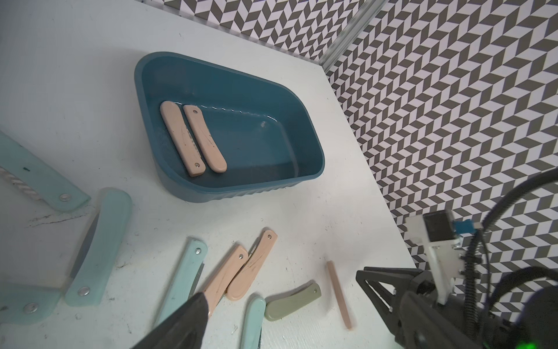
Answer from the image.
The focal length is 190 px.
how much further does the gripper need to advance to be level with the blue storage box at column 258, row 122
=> 31.9 centimeters
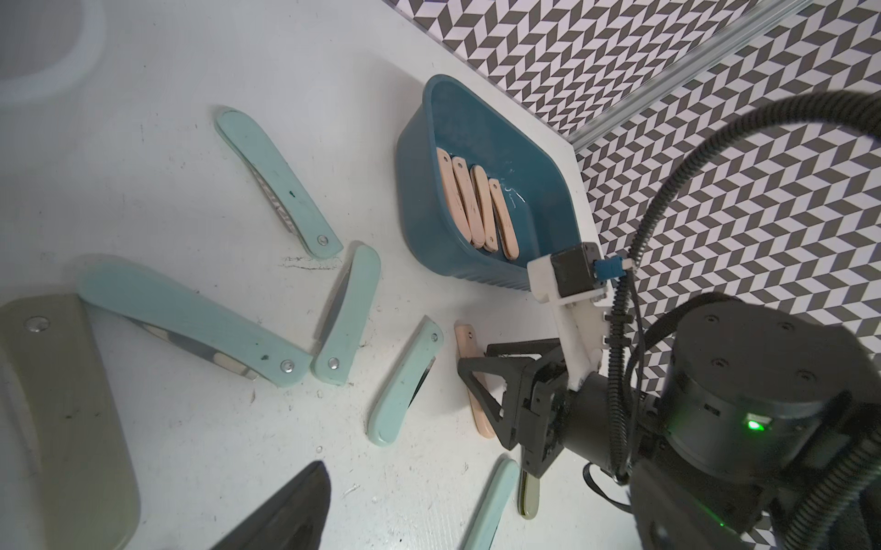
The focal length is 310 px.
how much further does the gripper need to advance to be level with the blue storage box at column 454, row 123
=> 29.4 centimeters
